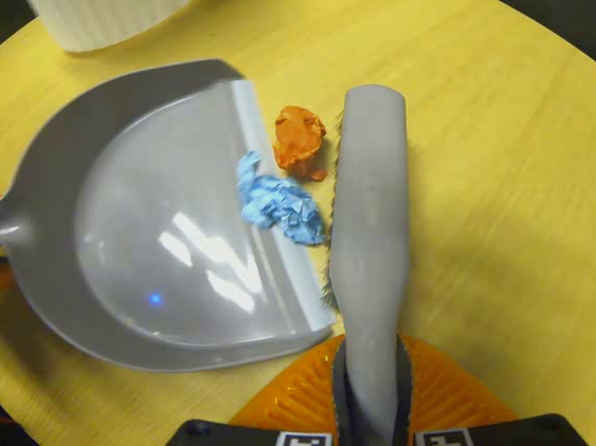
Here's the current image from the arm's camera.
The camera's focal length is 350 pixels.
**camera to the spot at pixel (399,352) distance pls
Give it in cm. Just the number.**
11.4

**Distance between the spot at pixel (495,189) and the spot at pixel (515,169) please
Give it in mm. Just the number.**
25

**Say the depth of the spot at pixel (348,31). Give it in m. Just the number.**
0.237

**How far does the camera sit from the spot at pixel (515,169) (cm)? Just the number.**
18.7

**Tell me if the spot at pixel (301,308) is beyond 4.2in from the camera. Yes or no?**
yes

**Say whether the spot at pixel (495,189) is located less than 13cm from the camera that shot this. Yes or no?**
no

